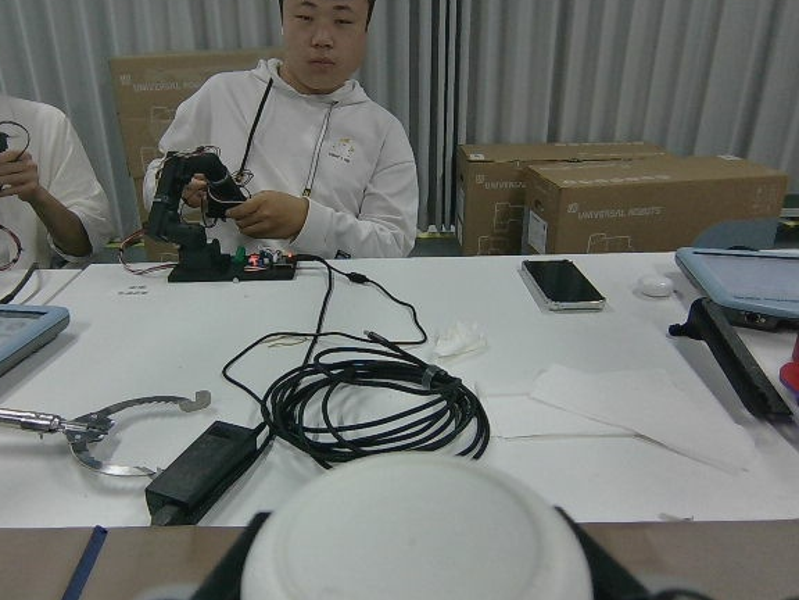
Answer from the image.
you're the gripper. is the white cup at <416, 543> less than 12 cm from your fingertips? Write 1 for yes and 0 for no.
1
